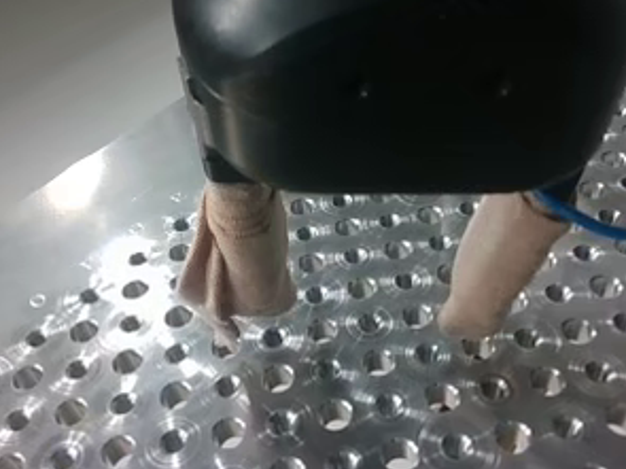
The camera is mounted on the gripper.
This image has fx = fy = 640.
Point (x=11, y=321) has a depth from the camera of 0.205 meters.
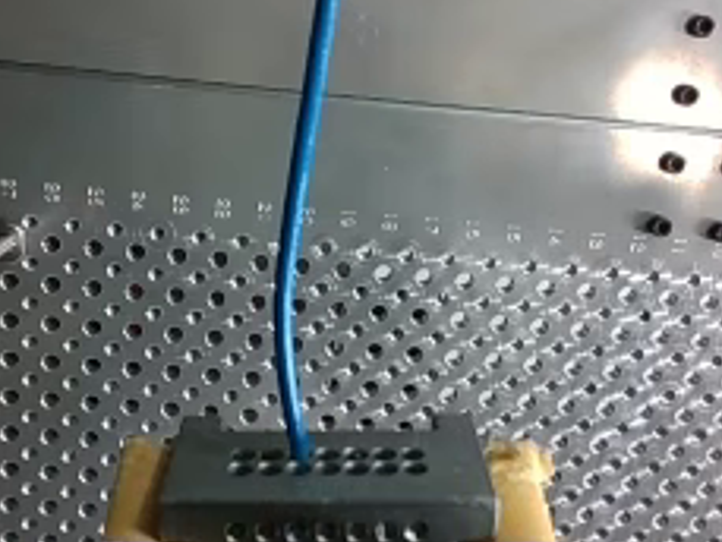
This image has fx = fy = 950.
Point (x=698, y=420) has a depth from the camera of 0.489 meters.
